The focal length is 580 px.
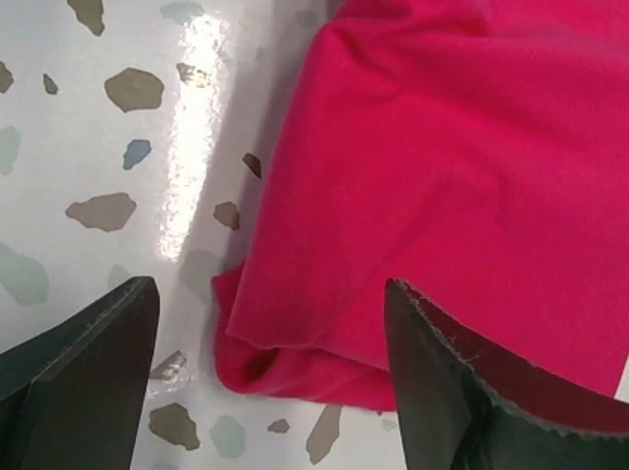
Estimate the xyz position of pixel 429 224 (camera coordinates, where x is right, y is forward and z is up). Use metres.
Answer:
(0.042, 0.213, 0.004)

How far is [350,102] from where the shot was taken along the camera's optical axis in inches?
7.30

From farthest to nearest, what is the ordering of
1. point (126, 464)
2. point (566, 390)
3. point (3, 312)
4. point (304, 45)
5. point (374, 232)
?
1. point (304, 45)
2. point (374, 232)
3. point (3, 312)
4. point (126, 464)
5. point (566, 390)

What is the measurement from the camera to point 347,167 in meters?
0.19

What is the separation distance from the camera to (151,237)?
18.9 cm

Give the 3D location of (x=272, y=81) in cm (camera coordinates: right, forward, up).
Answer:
(-1.5, 21.0, 5.6)

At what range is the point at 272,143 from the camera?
0.21 m

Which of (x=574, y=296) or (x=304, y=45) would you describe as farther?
(x=574, y=296)

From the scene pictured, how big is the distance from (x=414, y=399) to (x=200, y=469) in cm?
11.0

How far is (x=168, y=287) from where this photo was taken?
192mm

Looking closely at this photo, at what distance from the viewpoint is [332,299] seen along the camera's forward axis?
7.27 inches

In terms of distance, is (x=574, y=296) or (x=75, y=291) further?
(x=574, y=296)

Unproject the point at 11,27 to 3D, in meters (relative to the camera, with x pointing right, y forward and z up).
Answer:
(-0.090, 0.166, 0.062)

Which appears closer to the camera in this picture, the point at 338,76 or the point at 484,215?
the point at 338,76

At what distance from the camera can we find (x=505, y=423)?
0.224ft

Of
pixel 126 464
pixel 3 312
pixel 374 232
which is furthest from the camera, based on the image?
pixel 374 232

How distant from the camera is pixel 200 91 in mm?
196

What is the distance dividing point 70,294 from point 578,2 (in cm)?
24.3

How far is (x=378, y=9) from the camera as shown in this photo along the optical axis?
0.577 ft

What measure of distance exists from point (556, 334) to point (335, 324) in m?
0.12

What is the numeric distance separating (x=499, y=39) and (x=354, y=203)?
84mm

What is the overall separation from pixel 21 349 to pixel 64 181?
0.297 ft

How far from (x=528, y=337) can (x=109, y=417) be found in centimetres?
18.3
